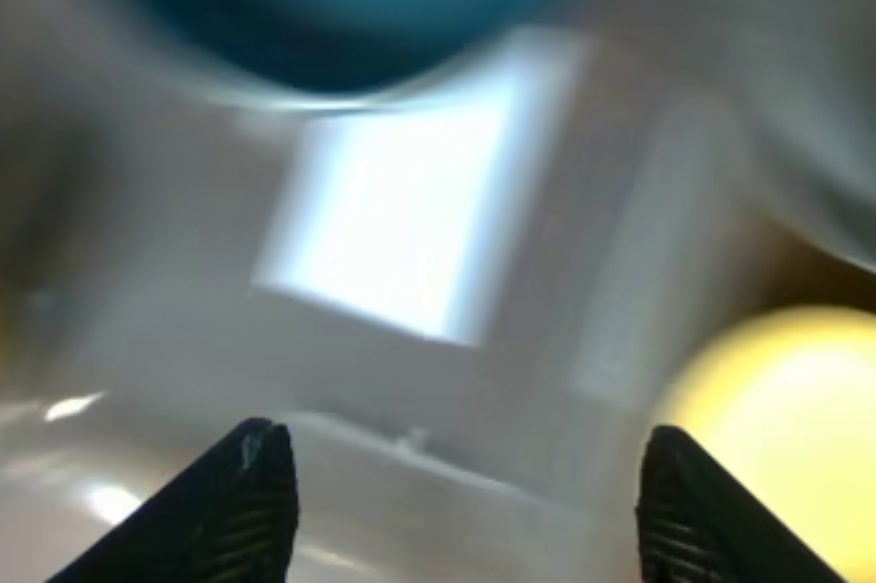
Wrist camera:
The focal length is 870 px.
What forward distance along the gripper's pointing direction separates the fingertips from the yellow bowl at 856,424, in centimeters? 17.8cm
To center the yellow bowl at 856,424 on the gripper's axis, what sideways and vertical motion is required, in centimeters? right 14.5cm, then down 14.2cm
